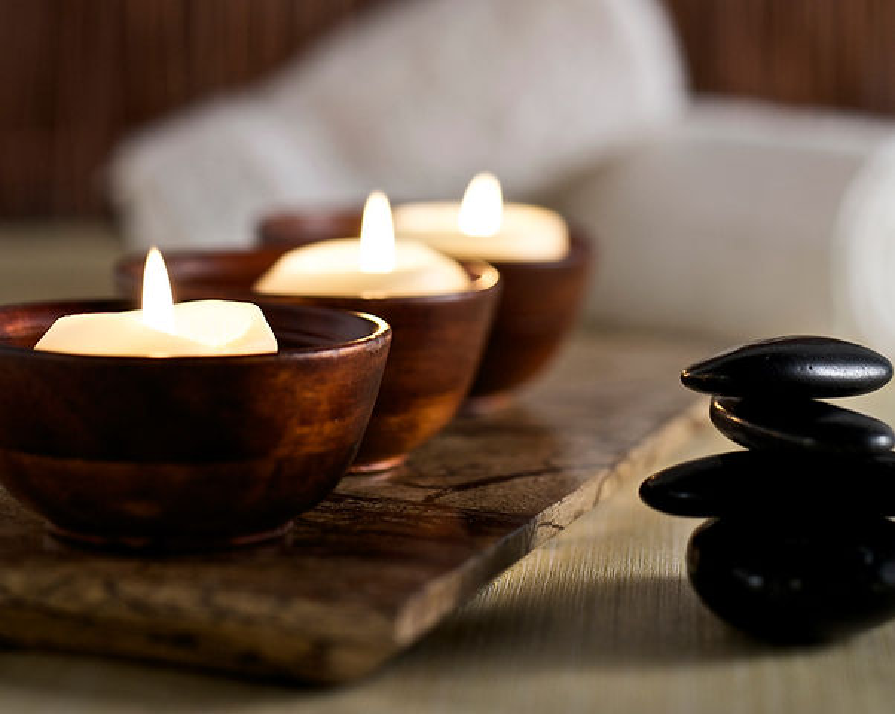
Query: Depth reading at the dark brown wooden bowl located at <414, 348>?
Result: 52.8 centimeters.
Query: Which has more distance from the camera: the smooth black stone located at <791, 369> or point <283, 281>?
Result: Point <283, 281>.
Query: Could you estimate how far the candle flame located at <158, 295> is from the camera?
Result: 46.8 centimeters.
